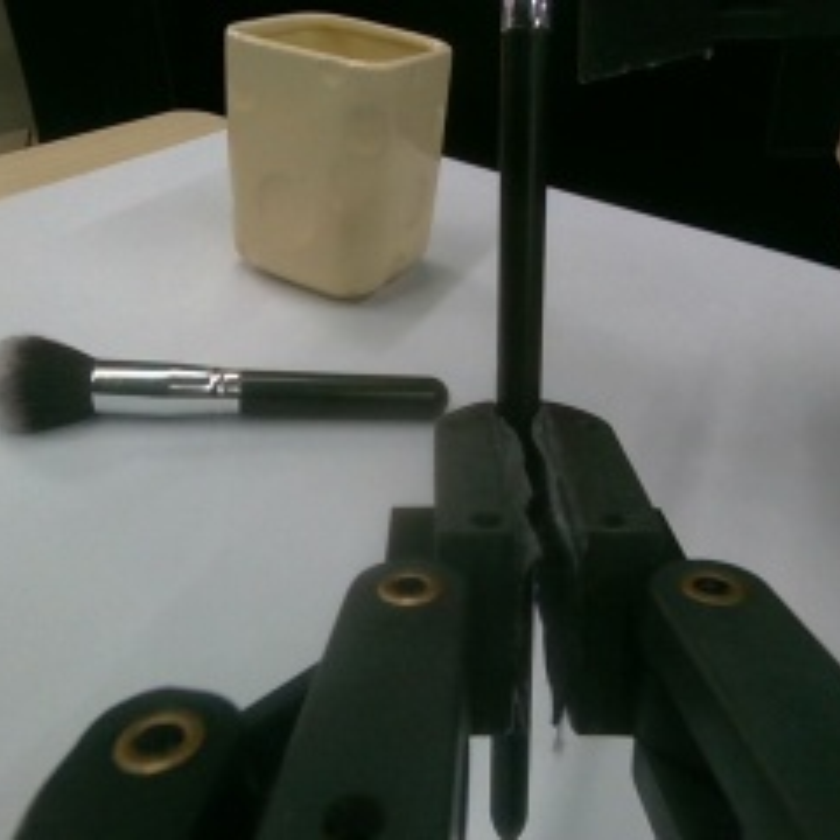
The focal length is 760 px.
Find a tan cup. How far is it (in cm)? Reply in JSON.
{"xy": [337, 78], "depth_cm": 29.9}
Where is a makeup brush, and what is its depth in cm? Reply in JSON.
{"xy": [50, 386], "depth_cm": 25.8}
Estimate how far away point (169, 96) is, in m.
1.355
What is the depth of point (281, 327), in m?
0.342
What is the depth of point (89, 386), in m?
0.264
